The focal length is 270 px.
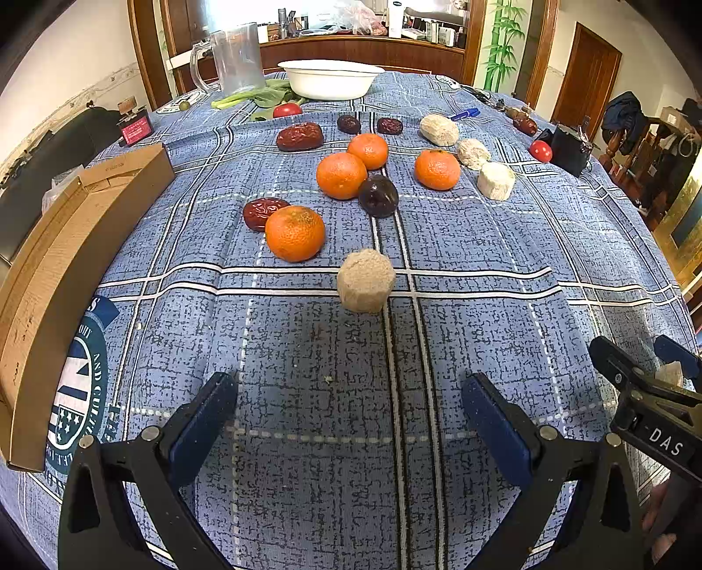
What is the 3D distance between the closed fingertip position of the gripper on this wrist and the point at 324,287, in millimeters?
42

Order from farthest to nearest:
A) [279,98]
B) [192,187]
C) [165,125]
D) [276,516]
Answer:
[165,125] → [279,98] → [192,187] → [276,516]

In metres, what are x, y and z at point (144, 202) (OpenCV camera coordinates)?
(-0.179, -0.081, 0.174)

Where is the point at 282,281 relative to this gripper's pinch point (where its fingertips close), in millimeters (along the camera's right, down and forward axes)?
(-36, -42, 11)

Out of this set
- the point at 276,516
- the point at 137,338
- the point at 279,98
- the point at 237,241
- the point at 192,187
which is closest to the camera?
the point at 276,516

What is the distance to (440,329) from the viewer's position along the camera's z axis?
0.416ft

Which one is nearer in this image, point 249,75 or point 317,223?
point 317,223

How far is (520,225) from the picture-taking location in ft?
0.55

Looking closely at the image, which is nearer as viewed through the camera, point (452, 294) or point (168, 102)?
point (452, 294)

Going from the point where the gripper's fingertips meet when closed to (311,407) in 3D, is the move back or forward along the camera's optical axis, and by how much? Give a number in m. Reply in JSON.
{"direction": "back", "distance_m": 0.024}

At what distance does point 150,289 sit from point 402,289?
0.16 metres

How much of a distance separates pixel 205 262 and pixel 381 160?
14.8cm

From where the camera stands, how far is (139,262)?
151 millimetres

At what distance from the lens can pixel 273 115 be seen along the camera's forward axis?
24.4 centimetres

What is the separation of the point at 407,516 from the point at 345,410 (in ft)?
0.18

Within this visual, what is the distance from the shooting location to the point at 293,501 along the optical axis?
8.4 cm

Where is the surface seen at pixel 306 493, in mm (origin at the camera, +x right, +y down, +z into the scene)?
(-18, 79, 86)

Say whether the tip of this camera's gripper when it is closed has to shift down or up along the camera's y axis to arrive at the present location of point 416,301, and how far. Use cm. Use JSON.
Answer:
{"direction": "up", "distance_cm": 3.2}

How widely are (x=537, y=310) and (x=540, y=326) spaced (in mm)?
11

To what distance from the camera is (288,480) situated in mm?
89

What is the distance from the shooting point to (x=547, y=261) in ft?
0.50

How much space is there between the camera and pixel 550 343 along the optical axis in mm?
118

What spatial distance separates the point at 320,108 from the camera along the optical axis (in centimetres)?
28.8

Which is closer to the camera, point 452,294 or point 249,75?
point 452,294

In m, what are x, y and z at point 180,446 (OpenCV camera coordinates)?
(-0.049, 0.044, 0.058)

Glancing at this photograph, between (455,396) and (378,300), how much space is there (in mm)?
57

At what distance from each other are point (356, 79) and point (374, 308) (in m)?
0.32
